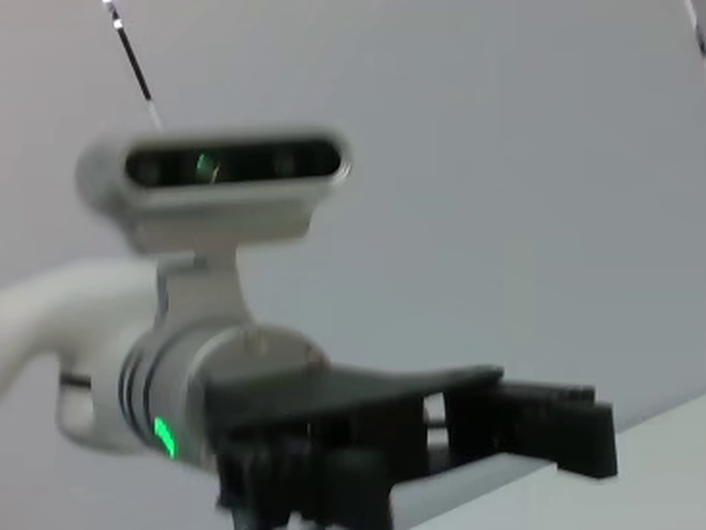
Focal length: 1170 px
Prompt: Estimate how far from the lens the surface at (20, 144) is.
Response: 0.83 m.

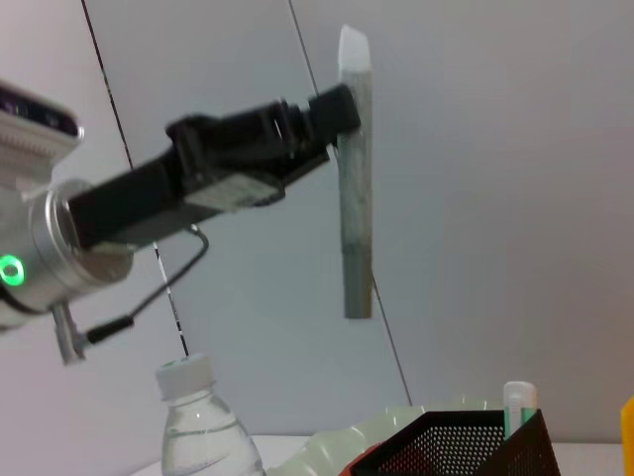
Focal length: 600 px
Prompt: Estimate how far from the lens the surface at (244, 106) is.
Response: 0.73 m.

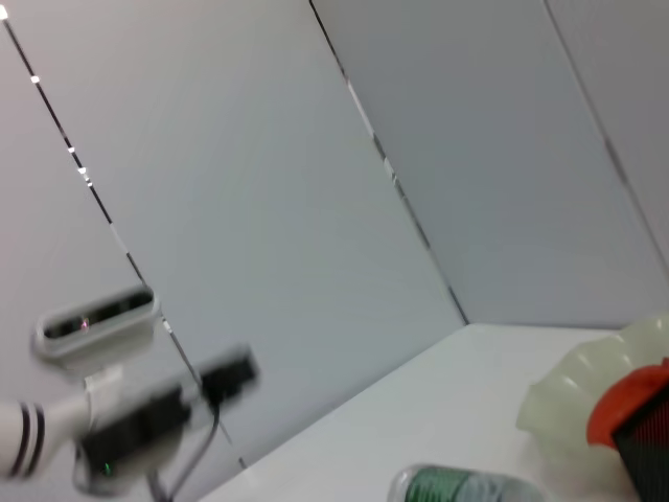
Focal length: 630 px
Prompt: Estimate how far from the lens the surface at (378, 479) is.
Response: 0.66 m.

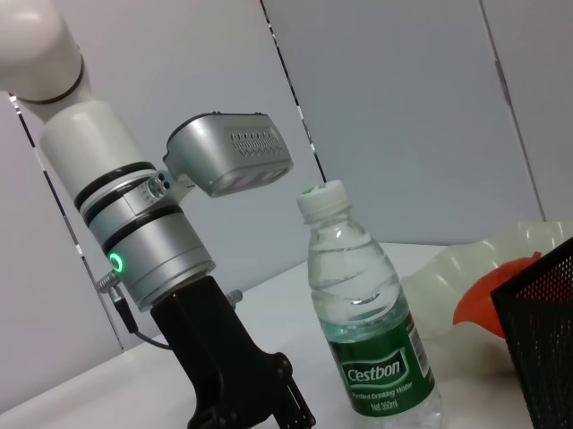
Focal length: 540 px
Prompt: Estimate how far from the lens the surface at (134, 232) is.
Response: 0.34 m.

